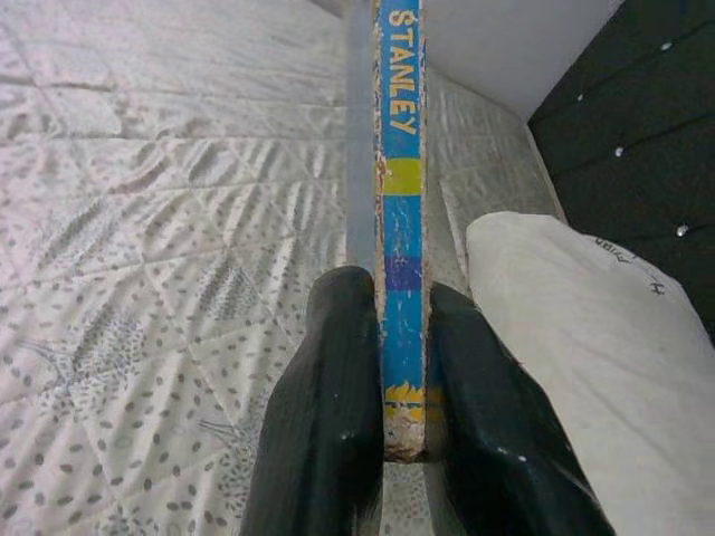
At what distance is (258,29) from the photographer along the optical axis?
2.897 ft

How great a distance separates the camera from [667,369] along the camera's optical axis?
47.2cm

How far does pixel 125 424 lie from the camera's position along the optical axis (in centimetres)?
34.0

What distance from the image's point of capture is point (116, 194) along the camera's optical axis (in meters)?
0.473

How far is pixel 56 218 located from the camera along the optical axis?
423 mm

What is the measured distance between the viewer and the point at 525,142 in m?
1.161

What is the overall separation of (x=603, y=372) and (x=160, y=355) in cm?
42.5

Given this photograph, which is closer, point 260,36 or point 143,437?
point 143,437

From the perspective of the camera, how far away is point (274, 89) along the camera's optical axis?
30.08 inches

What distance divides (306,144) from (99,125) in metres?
0.282

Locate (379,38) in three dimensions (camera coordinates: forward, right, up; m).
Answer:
(0.084, 0.003, 0.043)

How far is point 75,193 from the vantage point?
1.478 ft

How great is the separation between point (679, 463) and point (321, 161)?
22.03 inches

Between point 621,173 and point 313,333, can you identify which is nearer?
point 313,333

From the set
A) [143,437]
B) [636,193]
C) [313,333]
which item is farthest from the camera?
[636,193]

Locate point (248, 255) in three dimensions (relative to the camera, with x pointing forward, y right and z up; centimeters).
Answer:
(50.5, -12.6, 1.5)

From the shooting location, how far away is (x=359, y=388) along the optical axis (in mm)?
62

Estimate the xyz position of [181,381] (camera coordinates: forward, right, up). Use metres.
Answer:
(0.380, -0.151, -0.095)

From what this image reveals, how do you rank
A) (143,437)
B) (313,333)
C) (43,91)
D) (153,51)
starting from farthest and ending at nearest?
(153,51) > (43,91) > (143,437) > (313,333)

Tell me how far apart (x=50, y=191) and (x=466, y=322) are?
19.33 inches

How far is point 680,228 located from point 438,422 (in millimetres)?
838

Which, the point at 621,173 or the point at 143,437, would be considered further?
the point at 621,173

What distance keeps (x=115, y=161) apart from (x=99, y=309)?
19.9 cm
